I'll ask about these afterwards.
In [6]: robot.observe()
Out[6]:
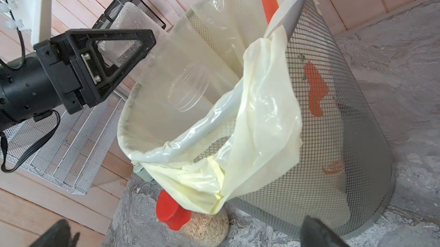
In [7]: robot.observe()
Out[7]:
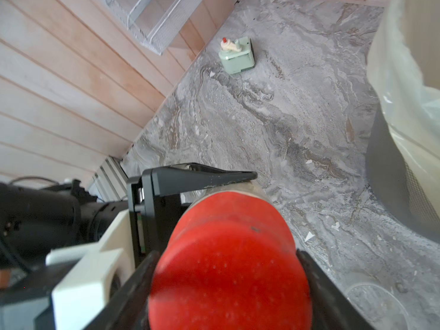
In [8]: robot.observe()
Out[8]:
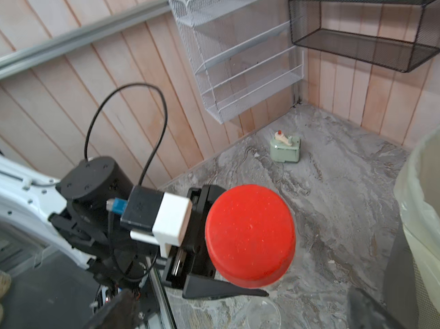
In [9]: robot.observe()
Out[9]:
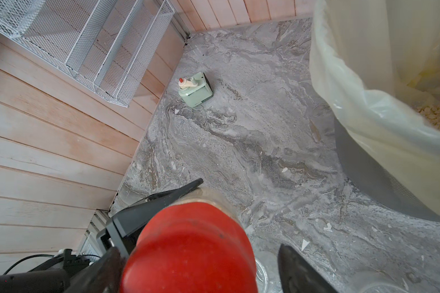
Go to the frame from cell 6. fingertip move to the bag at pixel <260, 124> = 4 centimetres right, 1 centimetre up and 6 centimetres forward.
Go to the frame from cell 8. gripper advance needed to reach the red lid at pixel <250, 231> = 6 centimetres.
